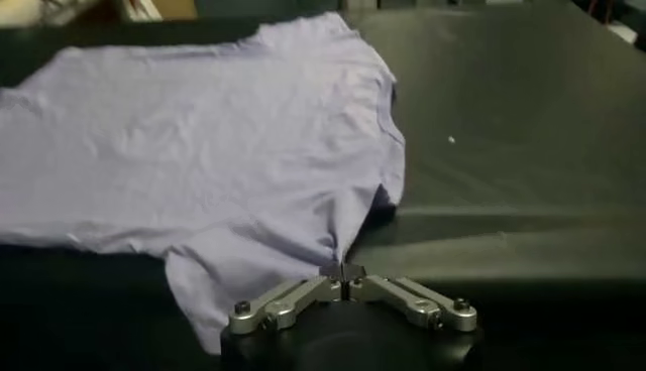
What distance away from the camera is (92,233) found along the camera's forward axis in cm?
29.6

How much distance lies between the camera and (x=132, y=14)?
1.18 m

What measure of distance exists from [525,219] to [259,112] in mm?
321

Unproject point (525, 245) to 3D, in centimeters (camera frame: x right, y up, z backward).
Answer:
(16.8, -4.5, -27.7)

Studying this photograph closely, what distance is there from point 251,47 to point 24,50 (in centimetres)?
43.9

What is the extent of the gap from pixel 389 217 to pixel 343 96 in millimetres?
205

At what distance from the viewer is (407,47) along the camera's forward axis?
1.740 ft

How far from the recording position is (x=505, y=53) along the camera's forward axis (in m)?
0.50

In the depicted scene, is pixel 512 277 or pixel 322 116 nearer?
pixel 512 277

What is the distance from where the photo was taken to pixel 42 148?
1.330ft

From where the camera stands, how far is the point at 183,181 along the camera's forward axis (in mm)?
349

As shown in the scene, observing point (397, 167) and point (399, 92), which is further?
point (399, 92)

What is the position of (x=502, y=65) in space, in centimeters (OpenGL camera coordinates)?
(25.7, 18.3, -47.8)

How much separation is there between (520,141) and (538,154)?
25 millimetres

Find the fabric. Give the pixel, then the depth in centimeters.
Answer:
(222, 141), 39.2 centimeters

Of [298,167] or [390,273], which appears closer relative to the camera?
[390,273]

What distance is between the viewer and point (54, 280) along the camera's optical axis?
28.0cm

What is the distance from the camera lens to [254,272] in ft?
0.85
